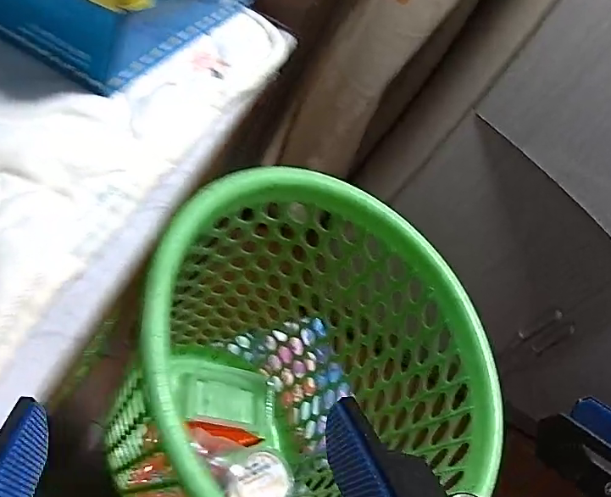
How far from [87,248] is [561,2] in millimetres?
541

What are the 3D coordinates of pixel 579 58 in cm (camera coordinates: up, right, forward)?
(20.9, 32.1, 50.5)

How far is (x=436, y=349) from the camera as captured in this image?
0.400m

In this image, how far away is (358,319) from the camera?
1.453 ft

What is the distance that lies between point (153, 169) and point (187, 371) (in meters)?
0.312

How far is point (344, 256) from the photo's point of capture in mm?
413

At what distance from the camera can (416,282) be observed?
403 millimetres

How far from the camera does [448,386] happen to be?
38.6 cm

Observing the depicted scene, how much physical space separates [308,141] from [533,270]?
41.1cm

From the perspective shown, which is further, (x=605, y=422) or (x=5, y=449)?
(x=605, y=422)

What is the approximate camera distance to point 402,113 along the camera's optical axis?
2.936 ft

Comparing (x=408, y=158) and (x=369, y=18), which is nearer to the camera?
(x=369, y=18)

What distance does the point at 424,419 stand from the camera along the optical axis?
0.392 m

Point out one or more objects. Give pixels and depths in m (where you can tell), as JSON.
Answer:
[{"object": "clear plastic cup", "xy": [257, 482]}, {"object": "green basket", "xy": [456, 291], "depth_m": 0.391}, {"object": "orange-red wrapper", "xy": [219, 437], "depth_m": 0.456}]

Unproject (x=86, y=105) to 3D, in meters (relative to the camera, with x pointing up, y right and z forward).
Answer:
(0.070, -0.101, 0.226)

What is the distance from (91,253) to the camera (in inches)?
7.55

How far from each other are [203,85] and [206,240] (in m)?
0.103

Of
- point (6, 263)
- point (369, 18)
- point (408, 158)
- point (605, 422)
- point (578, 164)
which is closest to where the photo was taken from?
point (6, 263)
